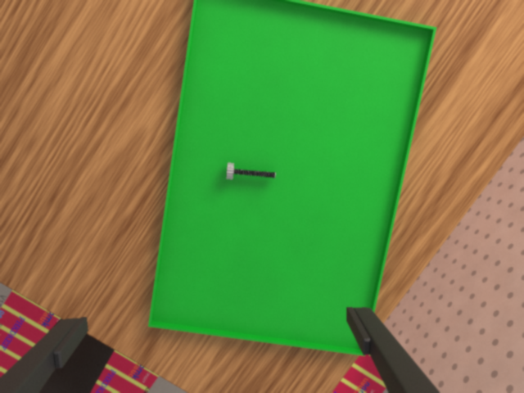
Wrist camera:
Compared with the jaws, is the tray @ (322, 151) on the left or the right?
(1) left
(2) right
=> 2
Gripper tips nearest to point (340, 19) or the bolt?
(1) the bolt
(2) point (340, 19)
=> 1
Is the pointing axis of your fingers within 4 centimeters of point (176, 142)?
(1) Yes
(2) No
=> 2
